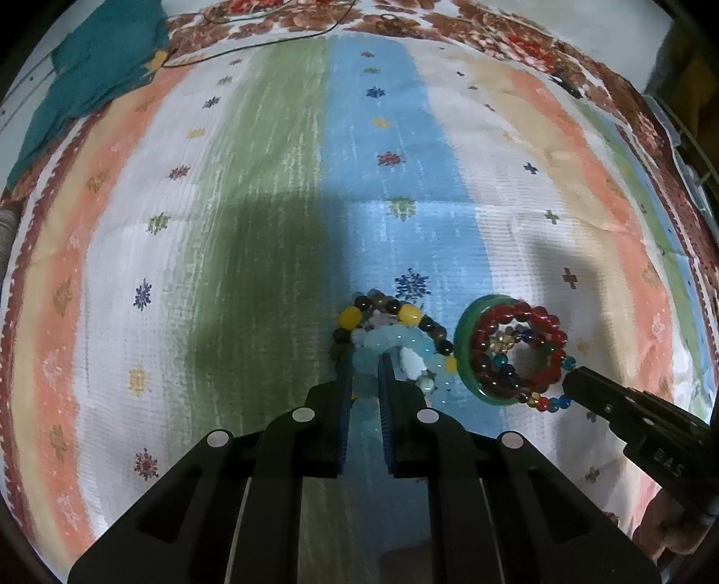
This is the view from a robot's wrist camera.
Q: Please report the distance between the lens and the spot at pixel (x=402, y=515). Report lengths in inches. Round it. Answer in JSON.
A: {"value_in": 5}
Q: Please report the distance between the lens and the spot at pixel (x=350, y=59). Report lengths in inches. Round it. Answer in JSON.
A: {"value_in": 11}
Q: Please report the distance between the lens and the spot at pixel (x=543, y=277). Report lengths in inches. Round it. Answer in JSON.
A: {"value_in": 7}
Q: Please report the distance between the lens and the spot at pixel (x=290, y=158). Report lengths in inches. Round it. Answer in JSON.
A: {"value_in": 8}
